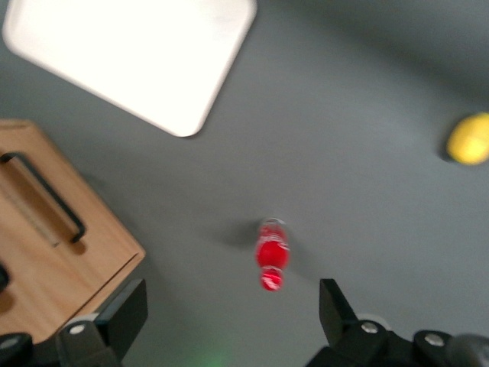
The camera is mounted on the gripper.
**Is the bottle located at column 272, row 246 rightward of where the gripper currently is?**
yep

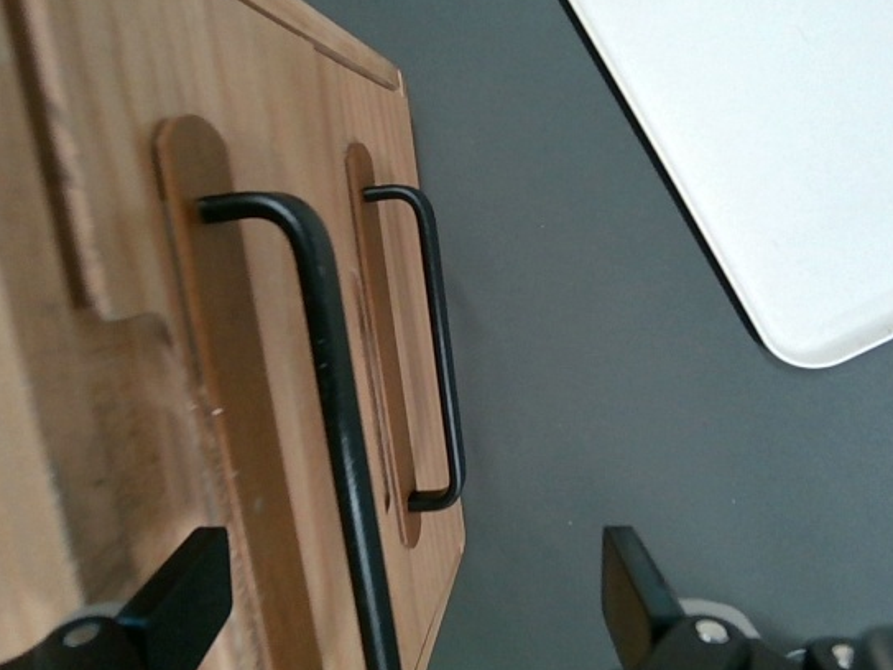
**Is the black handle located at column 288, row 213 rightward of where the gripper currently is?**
nope

